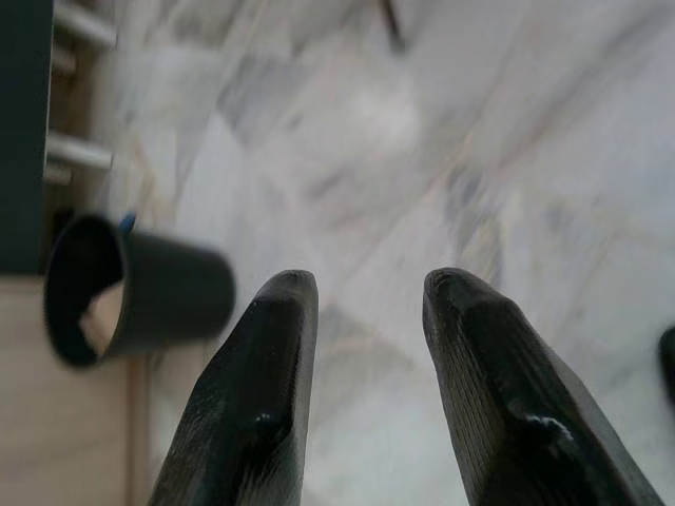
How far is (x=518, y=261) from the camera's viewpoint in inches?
25.11

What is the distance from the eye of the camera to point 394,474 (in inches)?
27.89

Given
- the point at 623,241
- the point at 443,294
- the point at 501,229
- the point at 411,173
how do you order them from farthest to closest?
the point at 411,173 → the point at 501,229 → the point at 623,241 → the point at 443,294

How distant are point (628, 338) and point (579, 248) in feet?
0.431

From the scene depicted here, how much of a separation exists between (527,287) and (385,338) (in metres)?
0.247

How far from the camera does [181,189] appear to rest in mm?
1065

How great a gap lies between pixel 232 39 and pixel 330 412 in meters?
0.874

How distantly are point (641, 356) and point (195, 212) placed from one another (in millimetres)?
910

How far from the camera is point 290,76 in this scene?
36.01 inches

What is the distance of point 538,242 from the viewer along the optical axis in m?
0.626

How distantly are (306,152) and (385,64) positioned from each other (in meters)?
0.226

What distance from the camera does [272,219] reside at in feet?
2.964

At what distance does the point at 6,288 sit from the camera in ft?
2.673

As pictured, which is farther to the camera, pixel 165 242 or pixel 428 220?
pixel 165 242

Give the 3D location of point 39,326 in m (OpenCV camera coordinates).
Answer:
(-0.607, 0.144, 0.850)

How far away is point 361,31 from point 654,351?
0.729 metres

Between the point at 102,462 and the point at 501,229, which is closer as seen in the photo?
the point at 501,229

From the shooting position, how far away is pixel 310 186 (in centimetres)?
86.2

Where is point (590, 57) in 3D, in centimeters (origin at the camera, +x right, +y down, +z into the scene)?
(35.9, -28.7, 62.3)

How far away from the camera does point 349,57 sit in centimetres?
84.7

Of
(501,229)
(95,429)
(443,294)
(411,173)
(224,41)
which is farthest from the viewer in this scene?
(224,41)

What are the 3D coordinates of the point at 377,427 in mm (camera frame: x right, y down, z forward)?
(57, 297, 732)
